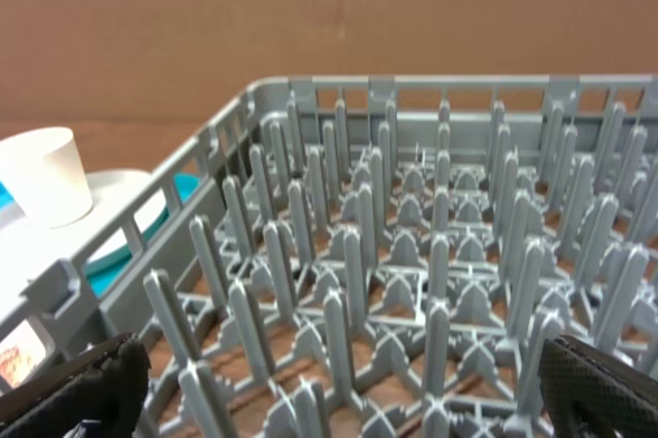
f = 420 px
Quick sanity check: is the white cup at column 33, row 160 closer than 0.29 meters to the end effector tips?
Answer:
no
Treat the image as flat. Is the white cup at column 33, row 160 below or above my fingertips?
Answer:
above
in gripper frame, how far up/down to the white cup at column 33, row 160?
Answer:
down by 0.056 meters
